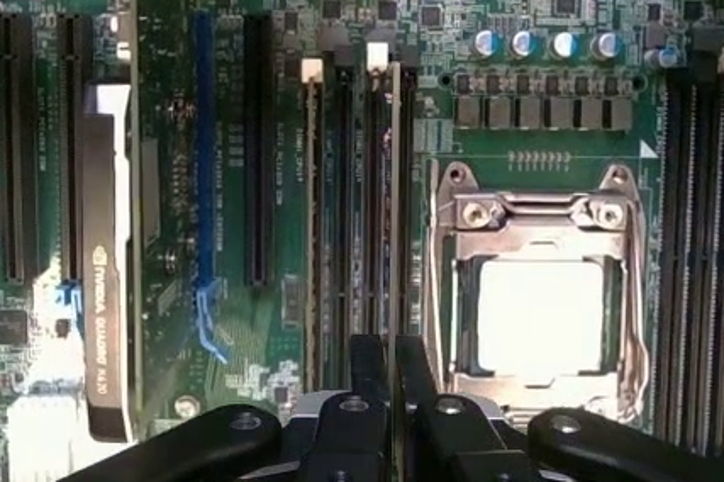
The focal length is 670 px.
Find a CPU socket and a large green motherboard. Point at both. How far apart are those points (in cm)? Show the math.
CPU socket: at (534, 270), depth: about 22.6 cm
Large green motherboard: at (294, 156), depth: about 22.8 cm
Difference in the image plane: about 9.0 cm
Depth difference = 22.8 - 22.6 = 0.2 cm
Straight-line distance = sqrt(difference in the image plane^2 + depth difference^2) = sqrt(9.0^2 + 0.2^2) = 9.0 cm
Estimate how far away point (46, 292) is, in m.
0.23
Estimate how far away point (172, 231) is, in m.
0.19
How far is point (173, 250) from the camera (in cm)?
18.8
